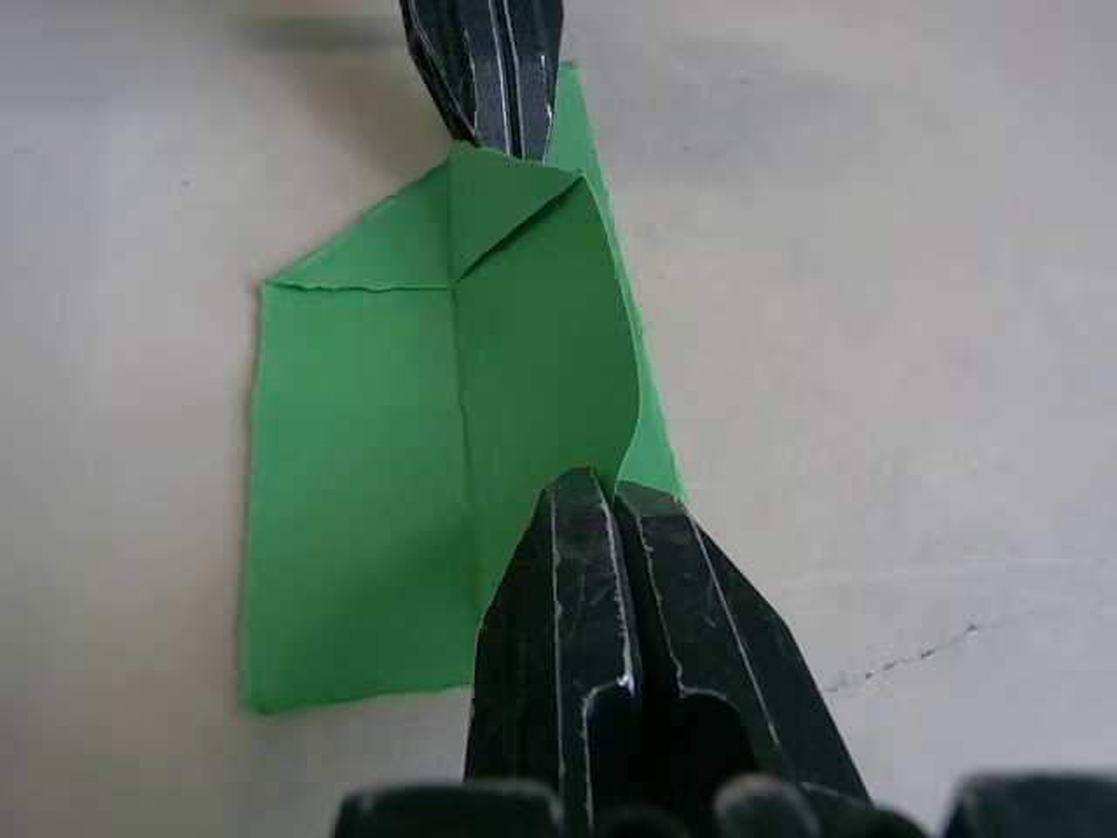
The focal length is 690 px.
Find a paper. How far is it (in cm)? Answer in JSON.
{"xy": [451, 353], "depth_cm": 13.1}
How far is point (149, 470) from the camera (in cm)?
11.0
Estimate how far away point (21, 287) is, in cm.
12.2
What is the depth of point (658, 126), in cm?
16.8
